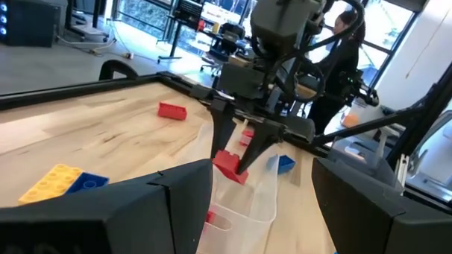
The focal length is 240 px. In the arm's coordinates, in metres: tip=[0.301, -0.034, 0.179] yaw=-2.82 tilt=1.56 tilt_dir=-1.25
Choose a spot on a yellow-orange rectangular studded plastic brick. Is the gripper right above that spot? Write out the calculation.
Yellow-orange rectangular studded plastic brick: at (54, 185)
Going straight down, the gripper lands: below the picture
Error right in the picture ≈ -0.163 m
Error up in the picture ≈ 0.130 m
Picture right, in the arm's axes = (cos(yaw), sin(yaw)) = (cos(-2.82), sin(-2.82)) = (-0.949, -0.316)
Picture up, in the arm's axes = (-sin(yaw), cos(yaw)) = (0.316, -0.949)
Move = error right * picture right + error up * picture up = -0.163 * (-0.949, -0.316) + 0.130 * (0.316, -0.949) = (0.196, -0.072) m
New position = tip + move = (0.301, -0.034) + (0.196, -0.072) = (0.497, -0.106) m
Distance to move = sqrt(0.196^2 + (-0.072)^2) = 0.209 m
Lined up (within 0.02 m)? 0.209 >= 0.02, so no
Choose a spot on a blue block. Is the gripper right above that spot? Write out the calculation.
Blue block: at (88, 181)
Going straight down, the gripper lands: below the picture
Error right in the picture ≈ -0.138 m
Error up in the picture ≈ 0.150 m
Picture right, in the arm's axes = (cos(yaw), sin(yaw)) = (cos(-2.82), sin(-2.82)) = (-0.949, -0.316)
Picture up, in the arm's axes = (-sin(yaw), cos(yaw)) = (0.316, -0.949)
Move = error right * picture right + error up * picture up = -0.138 * (-0.949, -0.316) + 0.150 * (0.316, -0.949) = (0.178, -0.099) m
New position = tip + move = (0.301, -0.034) + (0.178, -0.099) = (0.479, -0.133) m
Distance to move = sqrt(0.178^2 + (-0.099)^2) = 0.204 m
Lined up (within 0.02 m)? 0.204 >= 0.02, so no
